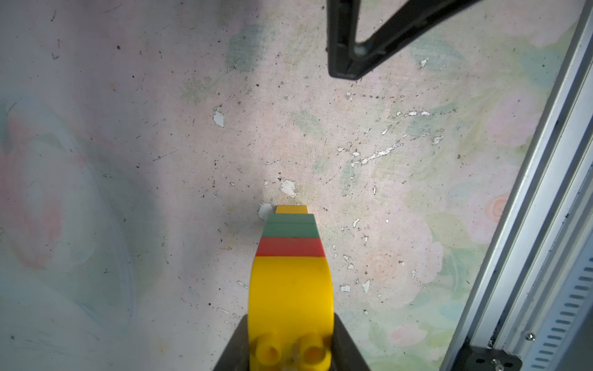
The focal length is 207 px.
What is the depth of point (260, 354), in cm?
7.2
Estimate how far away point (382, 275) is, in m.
0.235
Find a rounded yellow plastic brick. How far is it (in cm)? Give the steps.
Pixel: (290, 299)
Edges: (248, 313), (334, 313)
Span in pixels = 334 - 248 = 86 px
Actual span ≈ 3.1 cm
Depth = focal length * actual span / span in pixels = 207 * 3.1 / 86 = 7.5 cm
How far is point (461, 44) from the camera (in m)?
0.174
